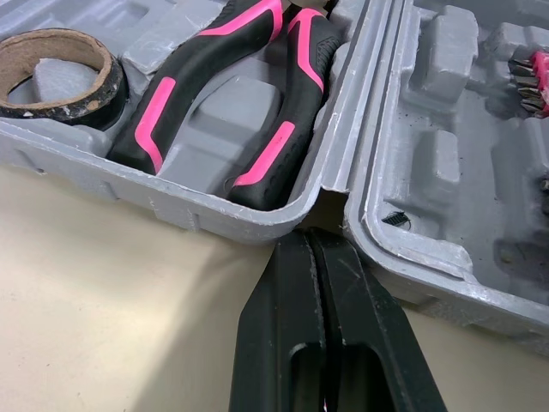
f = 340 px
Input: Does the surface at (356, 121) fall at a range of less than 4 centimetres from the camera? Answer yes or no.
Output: No.
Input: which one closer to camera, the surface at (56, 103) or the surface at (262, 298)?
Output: The surface at (262, 298).
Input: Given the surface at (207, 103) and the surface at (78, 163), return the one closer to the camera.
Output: The surface at (78, 163).
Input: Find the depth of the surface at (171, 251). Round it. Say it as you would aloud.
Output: Ten centimetres.
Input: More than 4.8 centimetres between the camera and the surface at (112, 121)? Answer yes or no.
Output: Yes.
